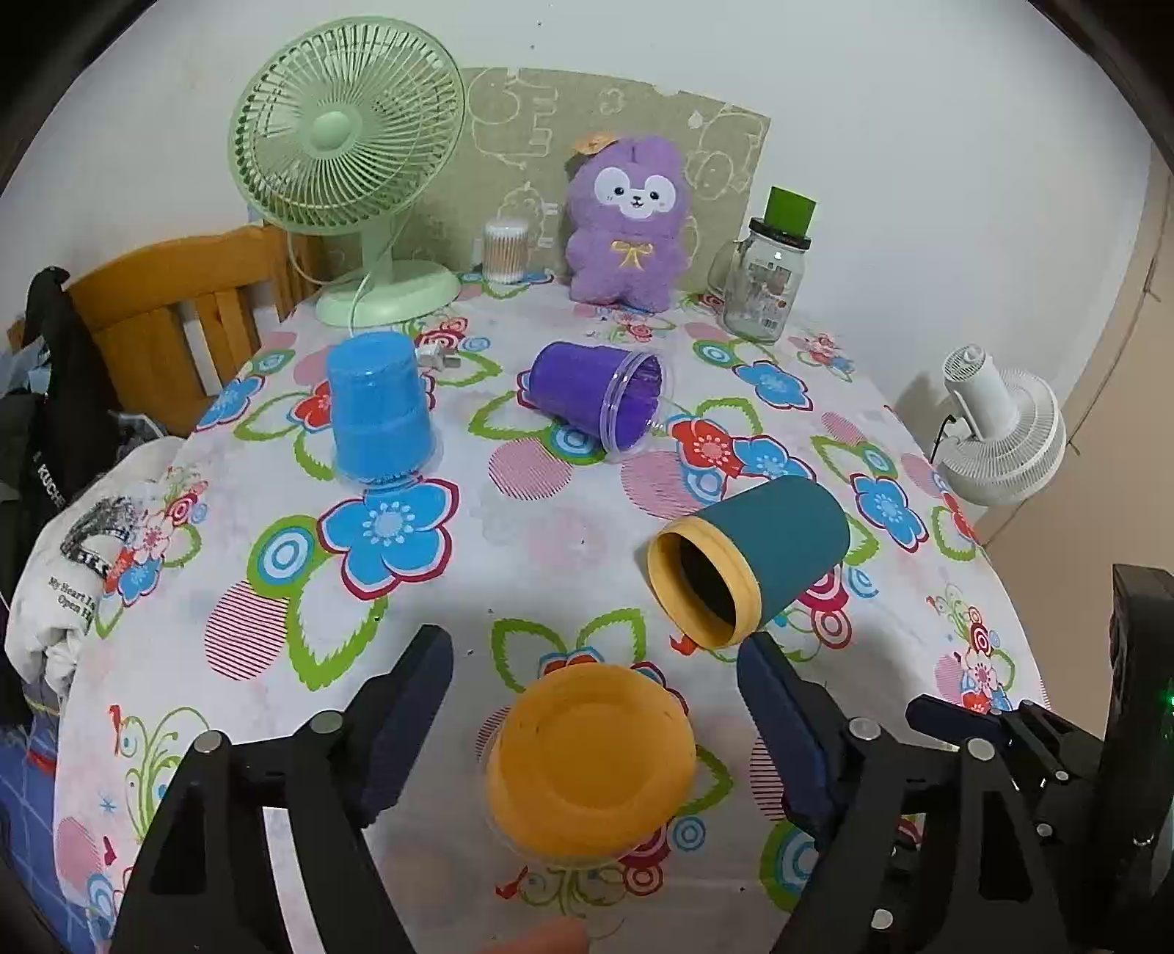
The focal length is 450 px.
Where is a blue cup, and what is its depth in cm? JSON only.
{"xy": [381, 422], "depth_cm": 23.0}
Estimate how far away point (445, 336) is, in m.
0.397
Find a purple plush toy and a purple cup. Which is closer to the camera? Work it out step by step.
Purple plush toy: pixel (629, 194), depth ≈ 40.4 cm
Purple cup: pixel (605, 392), depth ≈ 26.0 cm
Comparison: 26.0 < 40.4
Closer to the camera: purple cup
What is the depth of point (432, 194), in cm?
44.0
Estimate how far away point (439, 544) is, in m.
0.240
